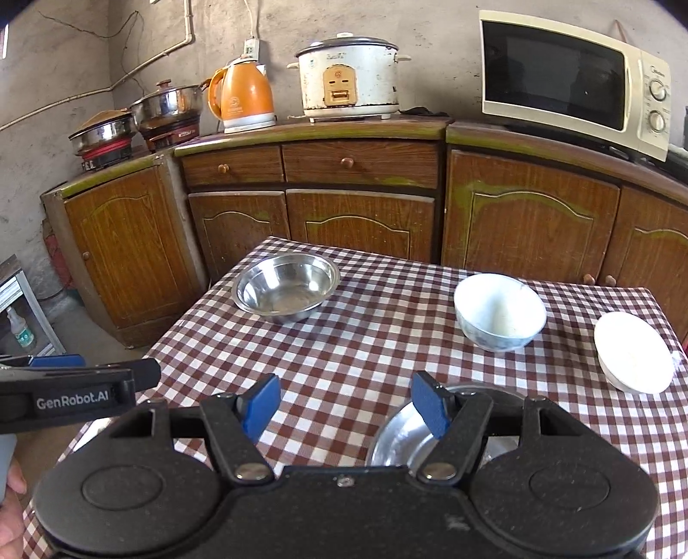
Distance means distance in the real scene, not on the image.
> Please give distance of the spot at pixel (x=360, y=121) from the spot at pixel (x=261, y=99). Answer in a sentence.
They're about 0.328m apart.
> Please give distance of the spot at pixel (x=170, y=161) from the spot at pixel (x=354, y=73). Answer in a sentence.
They're about 0.614m apart.
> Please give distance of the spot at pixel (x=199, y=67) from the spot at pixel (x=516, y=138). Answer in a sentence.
They're about 1.427m apart.
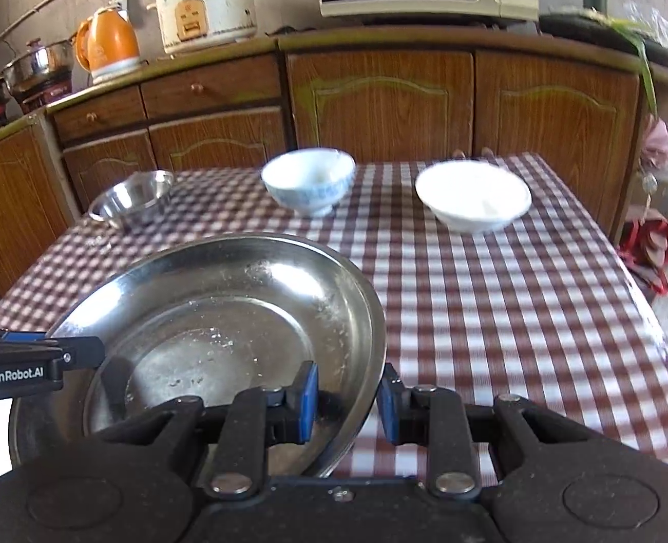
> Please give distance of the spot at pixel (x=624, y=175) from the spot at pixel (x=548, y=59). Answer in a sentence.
They're about 0.320m apart.
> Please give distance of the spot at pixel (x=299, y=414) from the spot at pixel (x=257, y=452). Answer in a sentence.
They're about 0.032m apart.
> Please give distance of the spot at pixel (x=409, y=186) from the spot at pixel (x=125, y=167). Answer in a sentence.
They're about 0.798m apart.
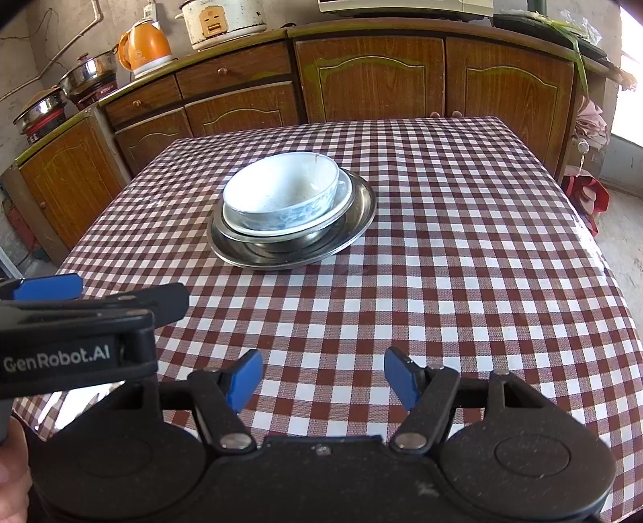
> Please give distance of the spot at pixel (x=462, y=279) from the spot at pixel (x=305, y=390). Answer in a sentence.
They're about 0.192m apart.
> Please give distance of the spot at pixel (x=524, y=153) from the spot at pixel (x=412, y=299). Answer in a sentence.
They're about 0.434m apart.
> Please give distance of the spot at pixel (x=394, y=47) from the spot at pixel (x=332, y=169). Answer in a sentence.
They're about 0.516m apart.
